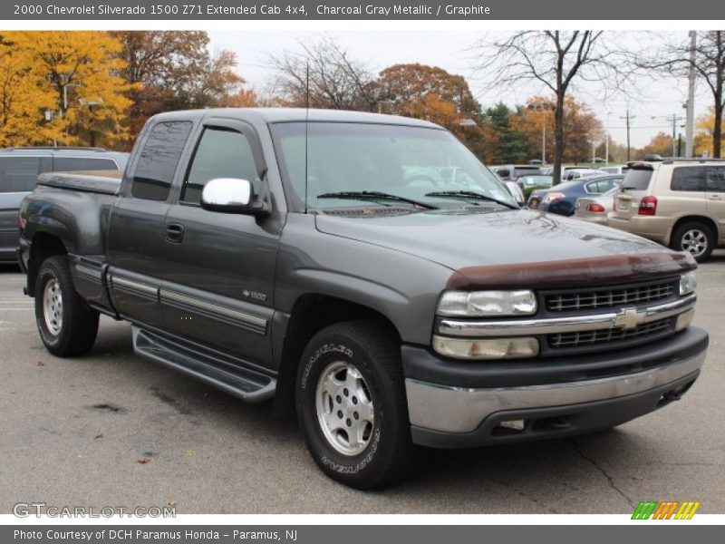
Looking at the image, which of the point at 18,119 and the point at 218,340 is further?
the point at 18,119

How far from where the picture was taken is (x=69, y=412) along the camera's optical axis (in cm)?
549

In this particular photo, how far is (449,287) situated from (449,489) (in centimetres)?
116

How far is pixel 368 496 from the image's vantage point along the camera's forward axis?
4.04 meters

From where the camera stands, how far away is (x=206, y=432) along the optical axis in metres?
5.05

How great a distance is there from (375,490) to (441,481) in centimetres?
39

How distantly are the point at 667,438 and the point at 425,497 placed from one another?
1745 millimetres

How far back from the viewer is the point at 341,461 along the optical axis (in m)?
4.13

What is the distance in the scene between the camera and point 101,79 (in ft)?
112

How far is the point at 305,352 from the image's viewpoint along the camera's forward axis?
14.1ft

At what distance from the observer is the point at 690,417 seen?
17.5ft

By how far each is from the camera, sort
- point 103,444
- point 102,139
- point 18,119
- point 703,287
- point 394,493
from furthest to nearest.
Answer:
point 102,139
point 18,119
point 703,287
point 103,444
point 394,493

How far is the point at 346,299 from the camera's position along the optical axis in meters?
4.04

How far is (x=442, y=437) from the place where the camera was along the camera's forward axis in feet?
12.0

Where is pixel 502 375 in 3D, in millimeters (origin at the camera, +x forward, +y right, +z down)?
(3555, 598, 443)

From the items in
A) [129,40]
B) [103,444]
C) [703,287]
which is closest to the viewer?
[103,444]

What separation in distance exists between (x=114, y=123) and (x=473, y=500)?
4459 centimetres

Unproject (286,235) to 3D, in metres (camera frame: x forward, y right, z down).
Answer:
(4.47, -0.41, -0.20)

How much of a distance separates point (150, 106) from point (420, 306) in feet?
187

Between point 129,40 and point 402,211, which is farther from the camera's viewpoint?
point 129,40

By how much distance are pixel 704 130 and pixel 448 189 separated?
70147 mm

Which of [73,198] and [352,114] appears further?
[73,198]

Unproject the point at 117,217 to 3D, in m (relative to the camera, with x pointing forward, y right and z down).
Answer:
(6.06, -1.78, -0.40)
